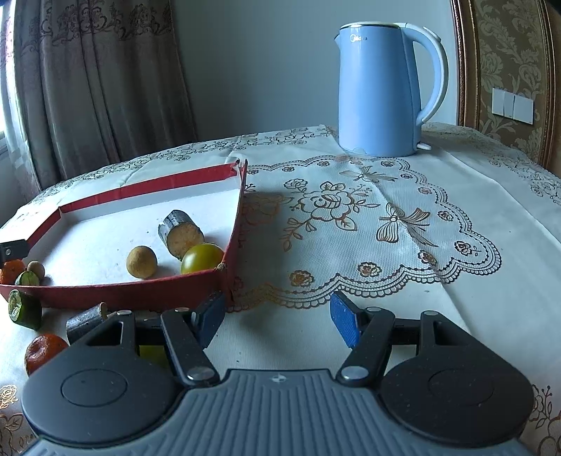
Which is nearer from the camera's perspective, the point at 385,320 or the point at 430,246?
the point at 385,320

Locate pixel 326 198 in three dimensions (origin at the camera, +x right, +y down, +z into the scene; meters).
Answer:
(0.053, -0.038, 0.281)

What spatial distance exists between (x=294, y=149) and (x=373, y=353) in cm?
42.4

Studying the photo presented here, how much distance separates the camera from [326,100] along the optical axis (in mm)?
1003

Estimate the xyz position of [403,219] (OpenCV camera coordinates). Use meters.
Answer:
(0.123, -0.014, 0.238)

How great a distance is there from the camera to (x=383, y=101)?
1.147ft

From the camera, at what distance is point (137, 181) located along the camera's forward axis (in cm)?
43.2

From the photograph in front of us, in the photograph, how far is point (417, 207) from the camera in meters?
0.25

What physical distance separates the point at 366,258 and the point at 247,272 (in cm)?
9.6

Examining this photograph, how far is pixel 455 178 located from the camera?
0.995ft

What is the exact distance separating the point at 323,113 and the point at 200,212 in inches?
37.10

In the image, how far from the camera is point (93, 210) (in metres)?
0.32

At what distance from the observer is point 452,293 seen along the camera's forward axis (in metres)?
0.16

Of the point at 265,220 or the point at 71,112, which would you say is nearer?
the point at 265,220

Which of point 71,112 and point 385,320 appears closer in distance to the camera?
point 385,320

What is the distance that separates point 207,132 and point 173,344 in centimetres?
134.9

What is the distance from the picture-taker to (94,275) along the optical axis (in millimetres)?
215

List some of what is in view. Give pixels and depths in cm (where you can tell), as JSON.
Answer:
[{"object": "switch", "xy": [511, 105]}, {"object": "blue kettle", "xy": [382, 88], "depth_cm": 34.0}, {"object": "embroidered floral cloth", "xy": [350, 225], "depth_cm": 24.1}]
